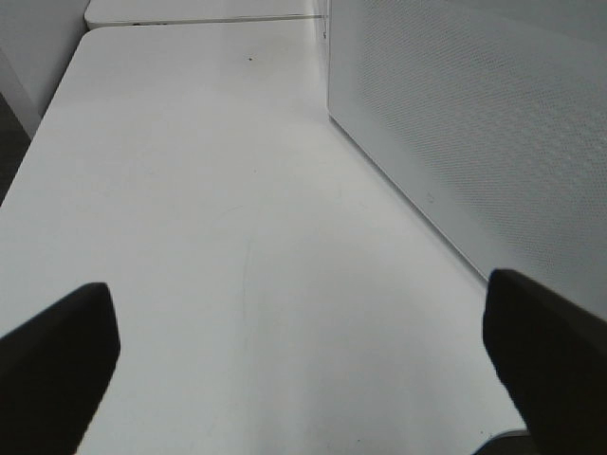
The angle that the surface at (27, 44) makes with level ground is 87°.
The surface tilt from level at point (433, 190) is 86°.
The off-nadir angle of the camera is 36°.
